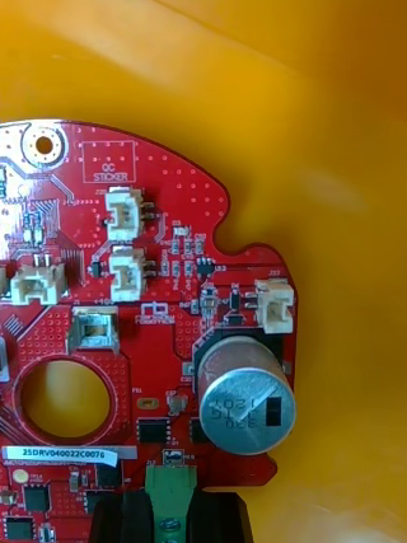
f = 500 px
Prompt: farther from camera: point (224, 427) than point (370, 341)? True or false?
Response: False.

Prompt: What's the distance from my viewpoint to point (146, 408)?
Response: 10.0 centimeters.

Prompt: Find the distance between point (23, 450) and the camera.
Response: 10.1 centimeters.

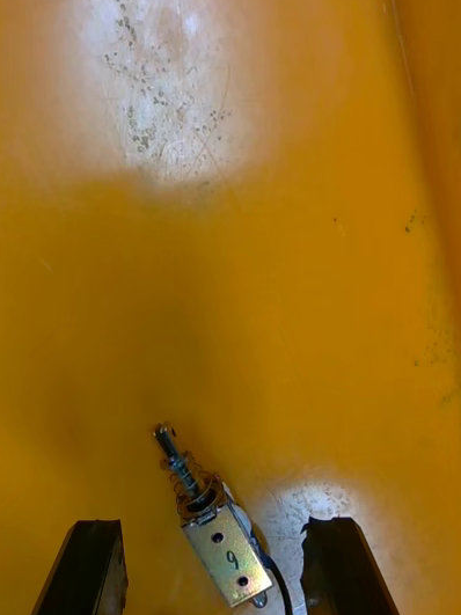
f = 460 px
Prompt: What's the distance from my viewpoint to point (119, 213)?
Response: 10.9 centimeters.

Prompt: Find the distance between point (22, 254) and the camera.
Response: 10.7 centimeters.

